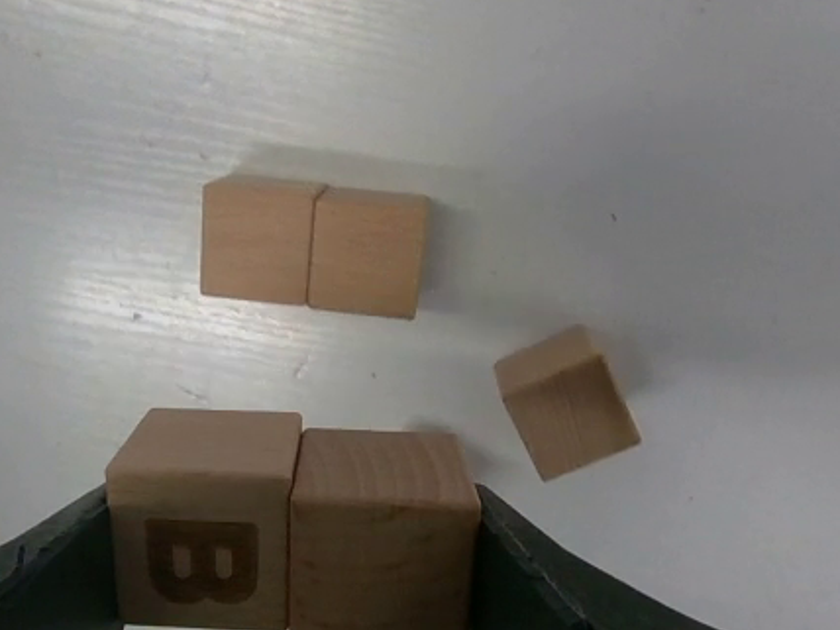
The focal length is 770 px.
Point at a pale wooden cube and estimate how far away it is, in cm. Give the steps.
Position in the image: (258, 218)
Edges: (251, 298), (265, 179)
Apparent span = √((265 - 251)² + (298 - 179)²) = 120 px
Physical span ≈ 3.2 cm
Distance = focal length × physical span / apparent span = 770 × 3.2 / 120 = 20.5 cm
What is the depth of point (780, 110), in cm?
20.5
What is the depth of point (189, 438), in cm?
13.9
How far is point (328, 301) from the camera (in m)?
0.210
